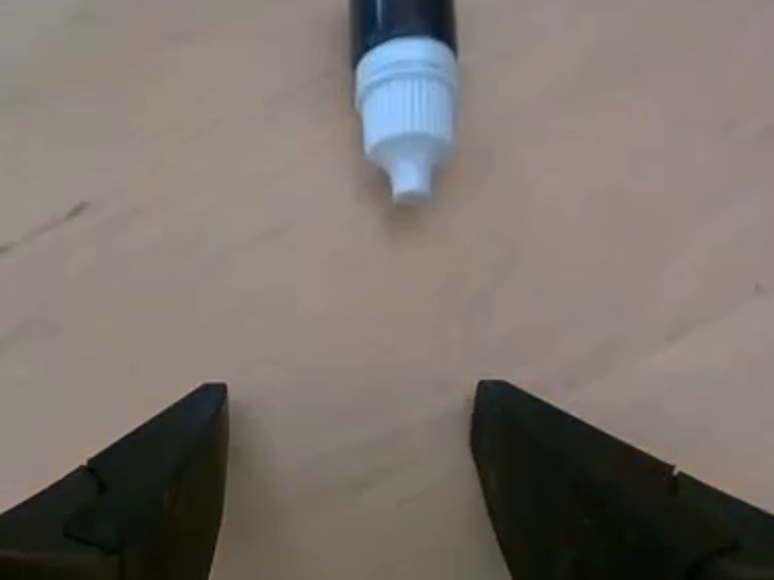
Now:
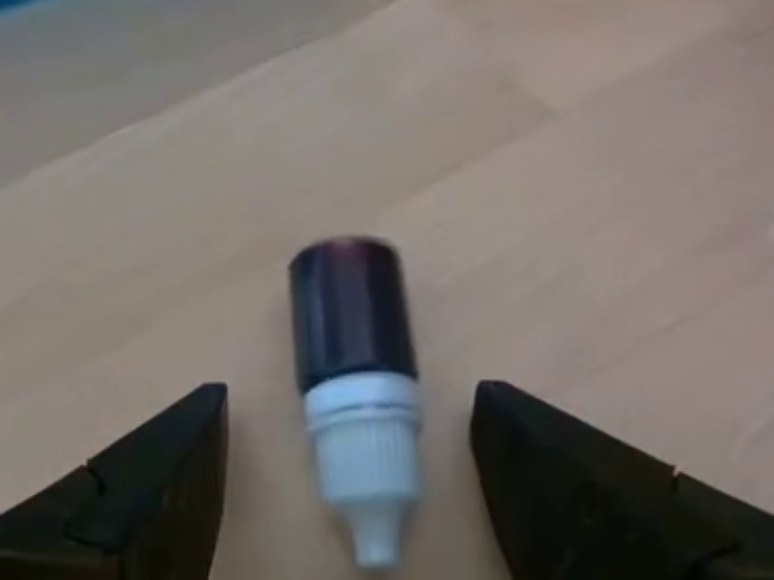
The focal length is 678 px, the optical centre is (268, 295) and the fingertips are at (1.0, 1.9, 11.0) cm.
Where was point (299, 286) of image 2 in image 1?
out of view
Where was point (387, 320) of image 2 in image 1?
out of view
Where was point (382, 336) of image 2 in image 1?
[428, 12]
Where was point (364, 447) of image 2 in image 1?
[406, 95]
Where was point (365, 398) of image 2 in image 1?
[410, 57]
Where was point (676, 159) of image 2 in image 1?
out of view
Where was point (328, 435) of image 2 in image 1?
[375, 91]
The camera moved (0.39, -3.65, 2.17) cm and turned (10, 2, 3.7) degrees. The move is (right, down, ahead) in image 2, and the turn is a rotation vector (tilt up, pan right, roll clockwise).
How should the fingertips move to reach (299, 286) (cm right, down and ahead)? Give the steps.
Same point in image 1: out of view, so can't triangulate
Depth ≈ 11.3 cm
Right of the camera = (x - centre x) · depth / focal length = (299 - 268) · 11.3 / 678 = 0.5 cm
Down from the camera = (y - centre y) · depth / focal length = (286 - 295) · 11.3 / 678 = -0.1 cm
From the fingertips = (right, down, depth) - fingertips = (0.5, -0.1, 11.3) - (1.0, 1.9, 11.0) = (-0.5, -2.0, 0.3) cm
Is that point where the fingertips would close? no
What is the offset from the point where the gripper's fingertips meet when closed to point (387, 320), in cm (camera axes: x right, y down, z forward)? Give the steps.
Same point in image 1: out of view, so can't triangulate
Depth ≈ 10.7 cm
Right of the camera = (x - centre x) · depth / focal length = (387 - 268) · 10.7 / 678 = 1.9 cm
Down from the camera = (y - centre y) · depth / focal length = (320 - 295) · 10.7 / 678 = 0.4 cm
From the fingertips = (right, down, depth) - fingertips = (1.9, 0.4, 10.7) - (1.0, 1.9, 11.0) = (0.9, -1.5, -0.3) cm
Is that point where the fingertips would close? maybe
